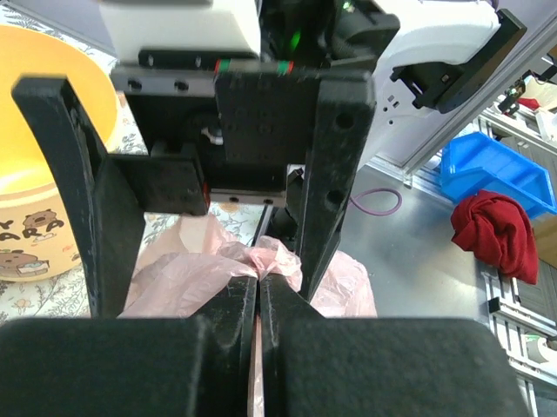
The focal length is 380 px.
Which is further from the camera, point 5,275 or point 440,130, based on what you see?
point 440,130

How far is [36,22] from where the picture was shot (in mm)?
760

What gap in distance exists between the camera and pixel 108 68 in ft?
2.49

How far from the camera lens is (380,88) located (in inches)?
18.24

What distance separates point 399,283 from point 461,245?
0.20 metres

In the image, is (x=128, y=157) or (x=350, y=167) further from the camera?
(x=128, y=157)

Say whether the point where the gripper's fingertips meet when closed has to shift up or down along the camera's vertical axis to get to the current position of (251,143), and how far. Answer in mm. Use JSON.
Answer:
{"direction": "up", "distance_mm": 49}

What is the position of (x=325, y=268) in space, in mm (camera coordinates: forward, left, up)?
(165, -21, -27)

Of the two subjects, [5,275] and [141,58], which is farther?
[5,275]

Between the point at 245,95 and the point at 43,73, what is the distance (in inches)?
17.22

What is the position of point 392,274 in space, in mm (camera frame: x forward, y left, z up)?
(737, -222, -129)

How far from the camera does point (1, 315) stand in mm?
468

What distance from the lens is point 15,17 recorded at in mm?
742

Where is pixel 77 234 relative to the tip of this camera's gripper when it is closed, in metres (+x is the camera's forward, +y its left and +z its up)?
(0.013, 0.082, 0.009)

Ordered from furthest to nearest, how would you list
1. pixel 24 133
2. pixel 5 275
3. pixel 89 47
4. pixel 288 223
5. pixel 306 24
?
pixel 89 47, pixel 288 223, pixel 24 133, pixel 5 275, pixel 306 24

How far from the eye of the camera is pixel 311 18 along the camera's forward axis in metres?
0.23

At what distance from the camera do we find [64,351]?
0.104 ft

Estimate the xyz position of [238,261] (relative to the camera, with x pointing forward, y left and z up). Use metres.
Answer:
(0.126, 0.014, -0.018)

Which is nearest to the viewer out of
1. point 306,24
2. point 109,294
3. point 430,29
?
point 109,294

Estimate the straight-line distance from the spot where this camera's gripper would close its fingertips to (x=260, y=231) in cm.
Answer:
53.1

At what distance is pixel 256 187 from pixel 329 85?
8.6cm

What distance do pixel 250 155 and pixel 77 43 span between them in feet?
2.59

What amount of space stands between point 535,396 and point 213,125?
2.812ft

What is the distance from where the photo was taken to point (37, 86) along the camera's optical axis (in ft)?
0.45

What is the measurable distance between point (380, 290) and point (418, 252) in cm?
14.8

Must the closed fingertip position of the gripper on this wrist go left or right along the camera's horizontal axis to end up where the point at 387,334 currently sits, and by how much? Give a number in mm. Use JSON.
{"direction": "right", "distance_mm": 17}

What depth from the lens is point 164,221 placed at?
0.62m
